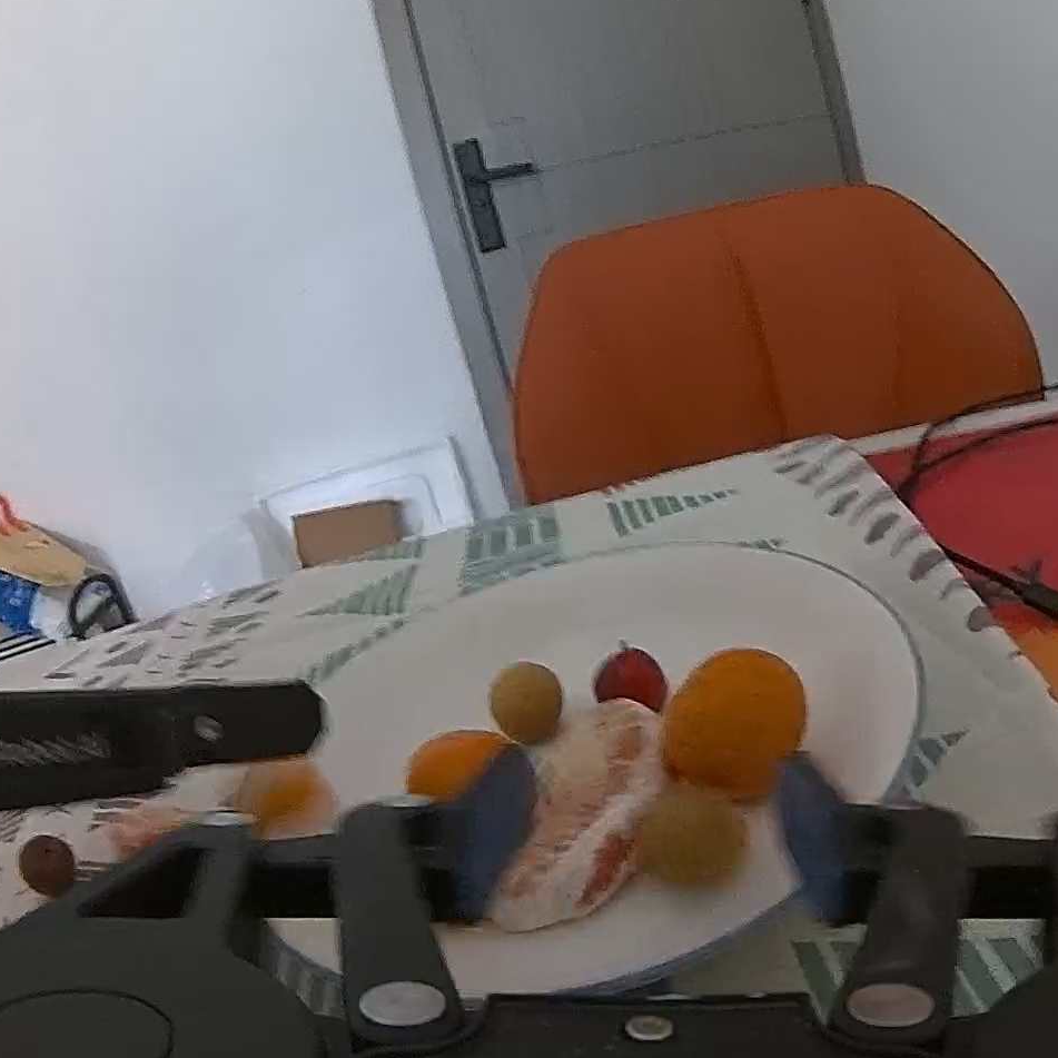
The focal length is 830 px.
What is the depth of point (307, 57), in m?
1.33
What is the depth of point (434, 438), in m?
1.67
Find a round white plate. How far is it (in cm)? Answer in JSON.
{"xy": [683, 602], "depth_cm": 29.5}
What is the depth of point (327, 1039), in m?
0.05
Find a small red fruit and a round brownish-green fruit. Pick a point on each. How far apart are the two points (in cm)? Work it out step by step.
Small red fruit: pixel (628, 673), depth ≈ 26.7 cm
Round brownish-green fruit: pixel (529, 693), depth ≈ 26.8 cm
Difference in the image plane ≈ 3.3 cm
Depth difference = 26.8 - 26.7 = 0.1 cm
Straight-line distance = √(difference in the image plane² + depth difference²) = √(3.3² + 0.1²) = 3.3 cm
